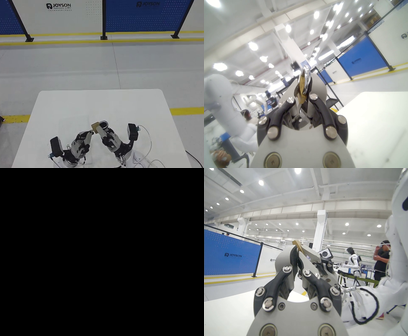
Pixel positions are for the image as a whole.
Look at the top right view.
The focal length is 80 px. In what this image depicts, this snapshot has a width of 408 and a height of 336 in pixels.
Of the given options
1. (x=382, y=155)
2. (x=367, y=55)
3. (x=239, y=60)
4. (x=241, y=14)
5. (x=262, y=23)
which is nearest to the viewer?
(x=382, y=155)

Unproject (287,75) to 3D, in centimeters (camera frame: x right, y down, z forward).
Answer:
(-177.0, -50.5, 749.7)

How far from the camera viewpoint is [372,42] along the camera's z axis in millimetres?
1816

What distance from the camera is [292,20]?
4.17 m

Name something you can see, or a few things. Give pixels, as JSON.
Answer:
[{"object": "chrome shackle", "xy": [306, 74]}]

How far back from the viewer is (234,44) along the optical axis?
3627 millimetres

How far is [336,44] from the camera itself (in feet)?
24.10

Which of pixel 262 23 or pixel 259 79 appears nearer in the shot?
pixel 262 23

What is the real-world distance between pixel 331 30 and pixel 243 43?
6319 millimetres

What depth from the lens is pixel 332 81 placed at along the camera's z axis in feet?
14.44

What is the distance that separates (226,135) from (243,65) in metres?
4.31

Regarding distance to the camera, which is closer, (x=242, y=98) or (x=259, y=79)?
(x=242, y=98)

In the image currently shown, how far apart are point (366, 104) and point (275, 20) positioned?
5278 millimetres

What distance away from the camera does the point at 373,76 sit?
7.007 feet

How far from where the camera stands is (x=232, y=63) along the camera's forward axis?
451.1cm

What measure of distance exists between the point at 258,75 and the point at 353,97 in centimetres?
745.4

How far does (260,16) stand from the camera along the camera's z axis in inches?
149.26

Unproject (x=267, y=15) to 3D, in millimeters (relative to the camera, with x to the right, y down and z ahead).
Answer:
(-2033, -3451, 3817)
